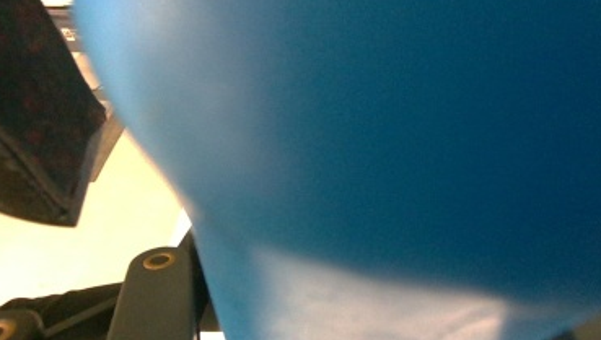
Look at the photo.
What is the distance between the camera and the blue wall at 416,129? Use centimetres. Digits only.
4.5
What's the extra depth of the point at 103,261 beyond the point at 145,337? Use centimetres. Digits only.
103.7
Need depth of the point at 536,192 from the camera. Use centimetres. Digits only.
4.6
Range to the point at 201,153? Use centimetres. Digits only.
5.5
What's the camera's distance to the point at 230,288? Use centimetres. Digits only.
7.2
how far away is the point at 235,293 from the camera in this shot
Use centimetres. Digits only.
7.2
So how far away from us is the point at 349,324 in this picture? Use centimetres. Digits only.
6.8
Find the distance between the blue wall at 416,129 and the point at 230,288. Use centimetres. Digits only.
4.9
